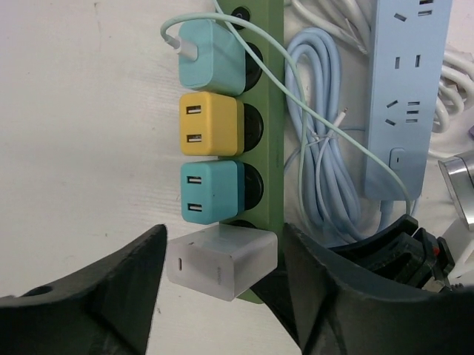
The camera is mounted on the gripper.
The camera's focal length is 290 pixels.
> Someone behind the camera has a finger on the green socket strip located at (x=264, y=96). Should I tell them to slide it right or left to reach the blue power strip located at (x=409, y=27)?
Right
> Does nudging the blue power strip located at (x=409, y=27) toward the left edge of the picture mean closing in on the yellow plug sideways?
Yes
